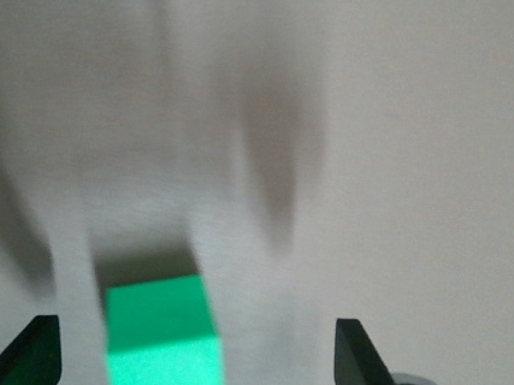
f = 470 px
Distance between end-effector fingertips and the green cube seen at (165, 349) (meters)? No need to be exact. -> 0.04
